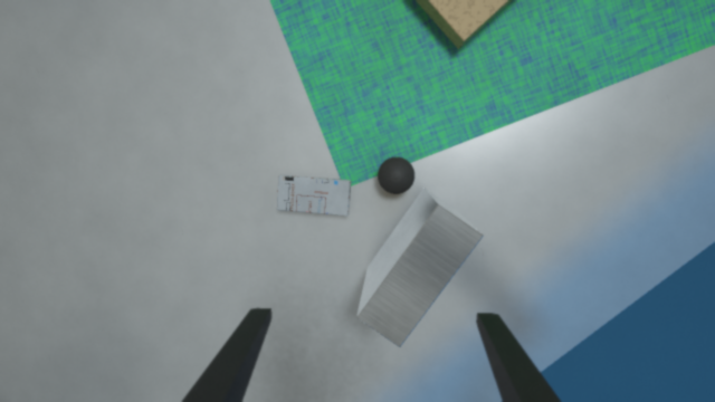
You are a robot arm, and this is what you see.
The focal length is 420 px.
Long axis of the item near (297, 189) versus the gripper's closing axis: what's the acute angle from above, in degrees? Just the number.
4

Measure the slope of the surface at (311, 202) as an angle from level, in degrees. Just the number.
0

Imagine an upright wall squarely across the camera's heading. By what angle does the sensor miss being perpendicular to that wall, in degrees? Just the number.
8

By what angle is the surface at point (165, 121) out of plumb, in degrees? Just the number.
90

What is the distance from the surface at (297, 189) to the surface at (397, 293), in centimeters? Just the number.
17.1

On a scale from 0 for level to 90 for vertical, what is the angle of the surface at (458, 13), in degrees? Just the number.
0

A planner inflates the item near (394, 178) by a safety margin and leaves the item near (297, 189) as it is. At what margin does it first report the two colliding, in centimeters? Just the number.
2.8

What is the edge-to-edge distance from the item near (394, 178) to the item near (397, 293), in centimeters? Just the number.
1.3

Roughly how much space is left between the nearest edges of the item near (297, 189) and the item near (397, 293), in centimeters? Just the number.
4.7

